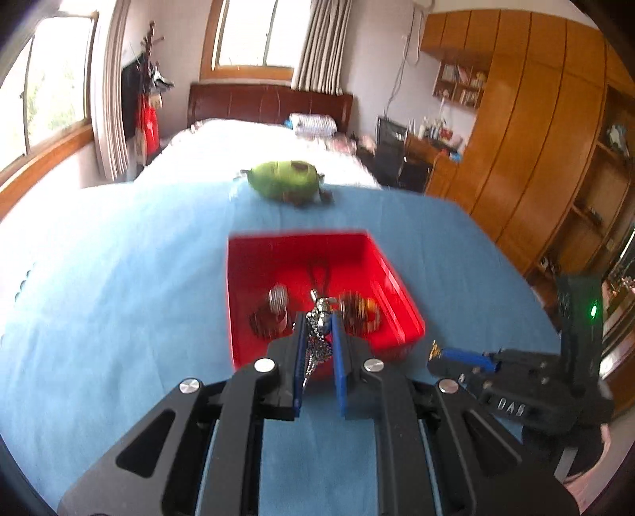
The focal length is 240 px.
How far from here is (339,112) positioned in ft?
7.863

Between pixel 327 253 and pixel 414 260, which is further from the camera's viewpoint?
pixel 414 260

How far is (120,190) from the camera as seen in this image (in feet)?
1.800

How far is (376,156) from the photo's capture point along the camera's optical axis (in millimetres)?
2385

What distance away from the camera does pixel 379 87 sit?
2.297m

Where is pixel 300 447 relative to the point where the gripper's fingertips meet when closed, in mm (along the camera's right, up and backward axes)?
(-21, -182, -90)

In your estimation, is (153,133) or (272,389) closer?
(272,389)

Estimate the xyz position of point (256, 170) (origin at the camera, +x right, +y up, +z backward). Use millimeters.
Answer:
(-149, 213, -539)

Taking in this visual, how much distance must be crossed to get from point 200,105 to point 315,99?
126.2cm

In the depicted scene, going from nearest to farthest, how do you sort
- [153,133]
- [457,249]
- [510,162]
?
[457,249] < [510,162] < [153,133]

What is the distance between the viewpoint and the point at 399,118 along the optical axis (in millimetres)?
2581

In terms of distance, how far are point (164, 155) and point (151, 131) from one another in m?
0.382

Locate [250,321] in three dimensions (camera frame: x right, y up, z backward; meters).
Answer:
(-0.100, -0.089, -0.337)

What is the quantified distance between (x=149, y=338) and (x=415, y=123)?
3.364m

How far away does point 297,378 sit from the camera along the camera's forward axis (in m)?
0.077

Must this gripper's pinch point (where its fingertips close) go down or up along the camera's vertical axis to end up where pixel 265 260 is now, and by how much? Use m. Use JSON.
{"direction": "up", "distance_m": 0.035}

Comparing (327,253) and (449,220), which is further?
(449,220)

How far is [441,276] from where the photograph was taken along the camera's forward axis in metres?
0.494

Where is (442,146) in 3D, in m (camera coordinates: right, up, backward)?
(1.407, 1.300, -2.299)

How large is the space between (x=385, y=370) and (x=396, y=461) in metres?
0.036

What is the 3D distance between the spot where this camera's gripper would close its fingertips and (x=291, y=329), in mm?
228

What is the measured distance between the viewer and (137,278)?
13.58 inches

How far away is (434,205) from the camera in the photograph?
785 millimetres

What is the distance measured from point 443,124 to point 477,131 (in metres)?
1.181

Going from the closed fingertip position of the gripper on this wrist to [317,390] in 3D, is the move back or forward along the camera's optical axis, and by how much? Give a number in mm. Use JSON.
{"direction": "forward", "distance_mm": 150}

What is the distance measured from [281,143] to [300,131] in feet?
0.800

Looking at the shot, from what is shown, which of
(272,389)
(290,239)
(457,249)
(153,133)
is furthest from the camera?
(153,133)
